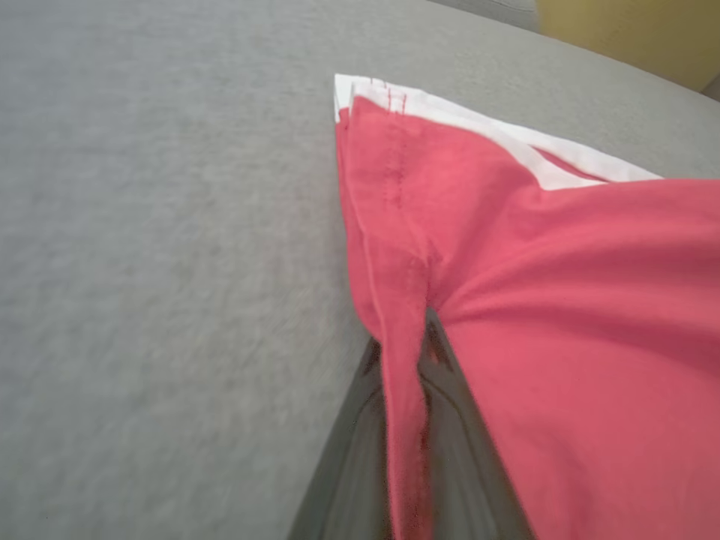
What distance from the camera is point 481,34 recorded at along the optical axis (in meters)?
0.23

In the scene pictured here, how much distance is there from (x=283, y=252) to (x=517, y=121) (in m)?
0.14

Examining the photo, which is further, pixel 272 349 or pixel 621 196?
pixel 621 196

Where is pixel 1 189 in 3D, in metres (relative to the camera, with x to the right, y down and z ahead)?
(-0.087, -0.020, 0.097)

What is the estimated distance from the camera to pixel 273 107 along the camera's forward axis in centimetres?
13.5

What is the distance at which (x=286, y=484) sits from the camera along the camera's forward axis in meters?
0.08

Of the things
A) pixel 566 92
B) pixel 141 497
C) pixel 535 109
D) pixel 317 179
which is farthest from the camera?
pixel 566 92

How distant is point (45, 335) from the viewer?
3.25 inches

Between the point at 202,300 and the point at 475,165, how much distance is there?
95mm

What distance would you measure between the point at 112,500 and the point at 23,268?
0.181ft

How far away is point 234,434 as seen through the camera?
81 mm

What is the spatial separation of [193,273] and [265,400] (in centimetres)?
3.7

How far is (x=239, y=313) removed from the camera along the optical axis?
0.308 ft

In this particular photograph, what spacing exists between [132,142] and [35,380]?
6.8 cm

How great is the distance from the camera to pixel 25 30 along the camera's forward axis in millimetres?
129

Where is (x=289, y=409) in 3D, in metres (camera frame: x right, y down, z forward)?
(-0.016, 0.032, 0.086)

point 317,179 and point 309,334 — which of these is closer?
point 309,334

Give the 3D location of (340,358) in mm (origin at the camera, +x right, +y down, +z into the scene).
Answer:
(-5, 22, 94)

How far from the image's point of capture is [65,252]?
92 millimetres

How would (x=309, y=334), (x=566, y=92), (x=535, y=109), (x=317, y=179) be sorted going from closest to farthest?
(x=309, y=334) < (x=317, y=179) < (x=535, y=109) < (x=566, y=92)

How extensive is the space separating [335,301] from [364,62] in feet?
0.39

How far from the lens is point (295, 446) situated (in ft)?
0.27
